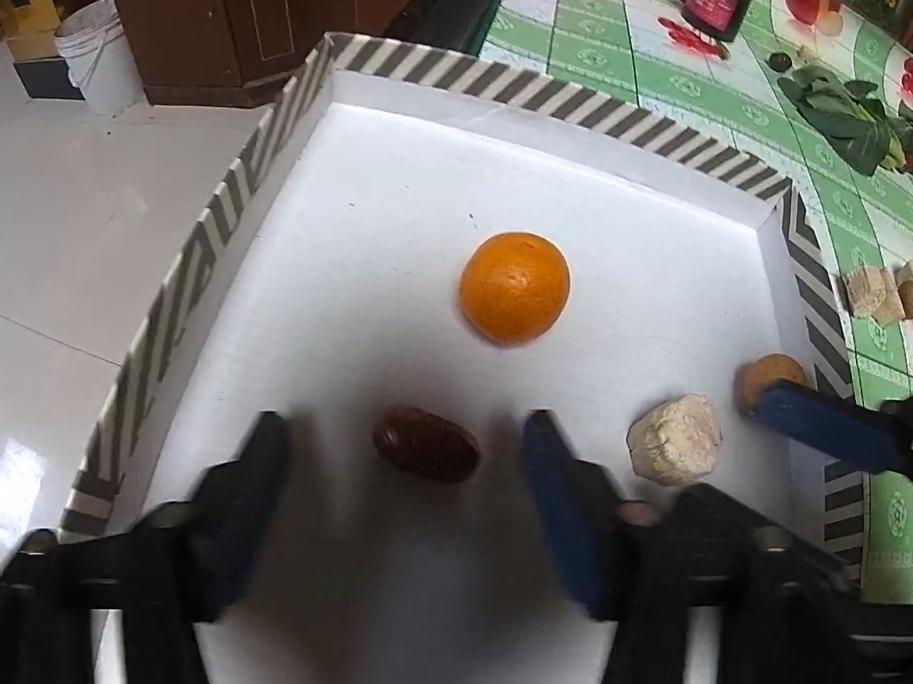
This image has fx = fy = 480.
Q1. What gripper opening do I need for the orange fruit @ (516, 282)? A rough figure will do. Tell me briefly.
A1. roughly 3cm

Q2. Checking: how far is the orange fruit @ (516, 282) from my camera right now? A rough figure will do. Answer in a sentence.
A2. I'd estimate 13cm.

